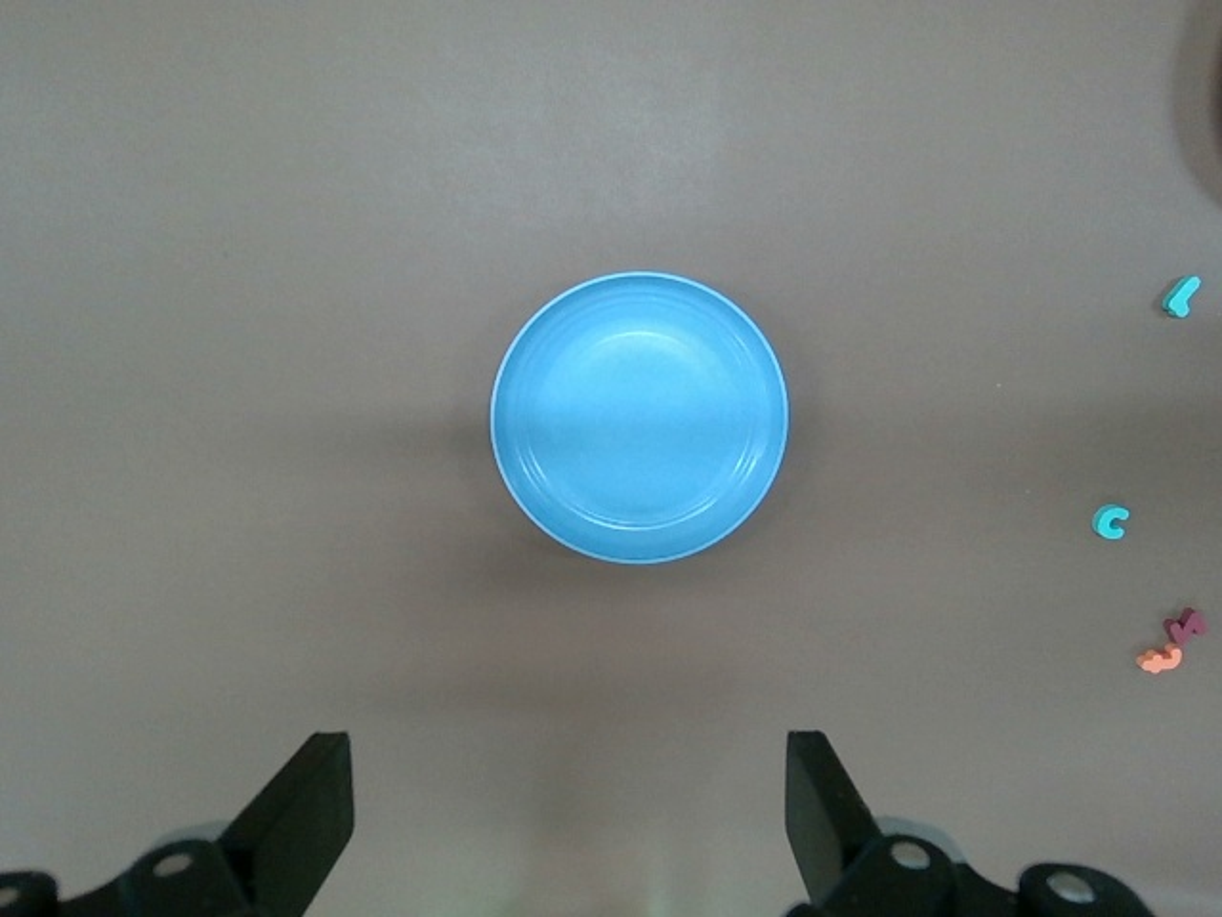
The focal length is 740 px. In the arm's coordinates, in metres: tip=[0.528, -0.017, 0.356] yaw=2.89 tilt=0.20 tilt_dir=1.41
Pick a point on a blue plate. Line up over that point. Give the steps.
Blue plate: pixel (642, 405)
Spot straight below the gripper: (590, 408)
Gap right in the picture ≈ 0.036 m
Gap up in the picture ≈ 0.001 m
Picture right, in the arm's axes = (cos(yaw), sin(yaw)) = (cos(2.89), sin(2.89)) = (-0.969, 0.249)
Picture up, in the arm's axes = (-sin(yaw), cos(yaw)) = (-0.249, -0.969)
Move = gap right × picture right + gap up × picture up = 0.036 × (-0.969, 0.249) + 0.001 × (-0.249, -0.969) = (-0.035, 0.008) m
Target = tip + move = (0.528, -0.017) + (-0.035, 0.008) = (0.493, -0.009) m
Length of the move = √((-0.035)² + 0.008²) = 0.036 m
Lined up before moving (within 0.02 m)? 0.036 ≥ 0.02, so no
